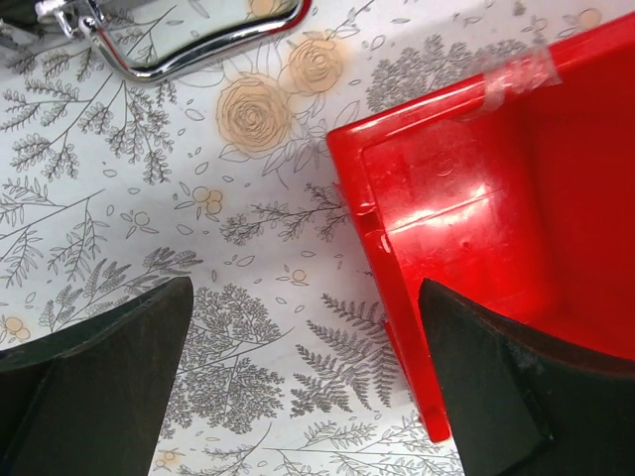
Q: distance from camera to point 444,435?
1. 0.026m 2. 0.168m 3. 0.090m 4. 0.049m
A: 2
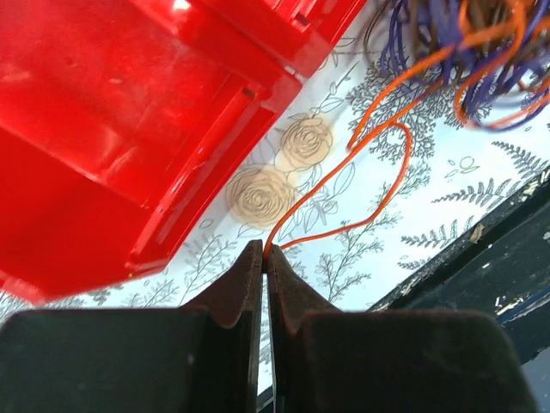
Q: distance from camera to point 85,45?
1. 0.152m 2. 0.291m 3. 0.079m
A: 1
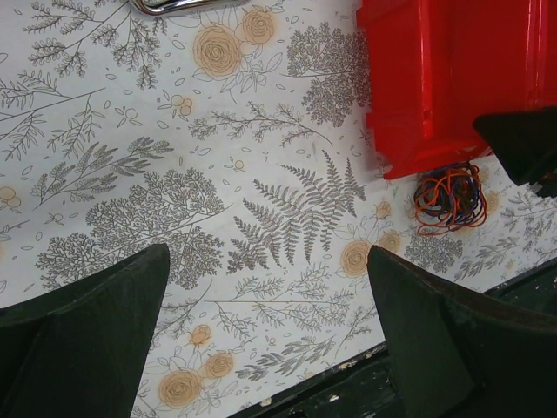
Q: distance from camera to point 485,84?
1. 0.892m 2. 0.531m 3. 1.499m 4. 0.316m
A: 4
